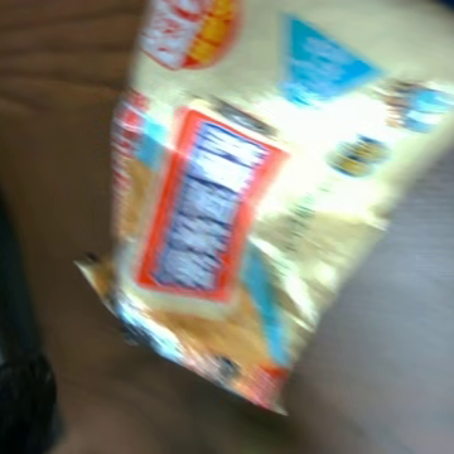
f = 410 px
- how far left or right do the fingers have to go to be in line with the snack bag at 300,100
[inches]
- Right by 0.6 inches
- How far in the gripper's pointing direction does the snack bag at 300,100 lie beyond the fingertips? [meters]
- 0.067 meters
